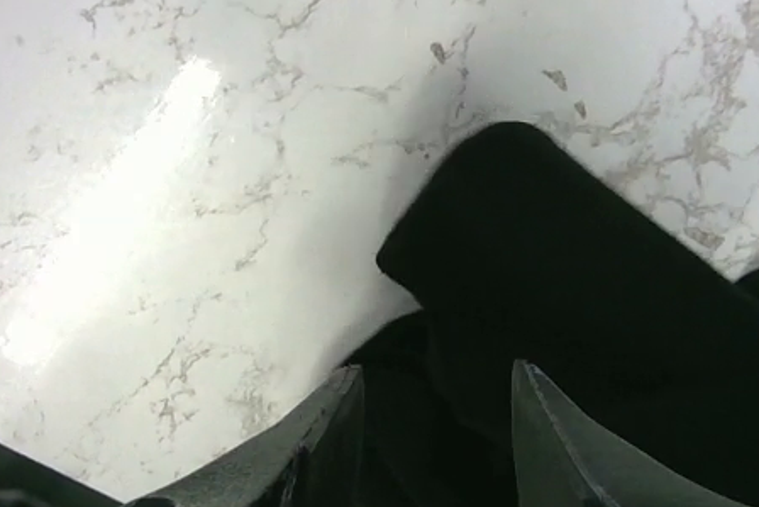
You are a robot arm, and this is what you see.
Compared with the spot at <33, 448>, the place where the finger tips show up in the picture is higher.
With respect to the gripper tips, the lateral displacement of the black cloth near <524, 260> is 42 millimeters right.
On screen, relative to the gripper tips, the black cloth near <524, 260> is higher.
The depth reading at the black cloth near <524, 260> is 321 millimeters.
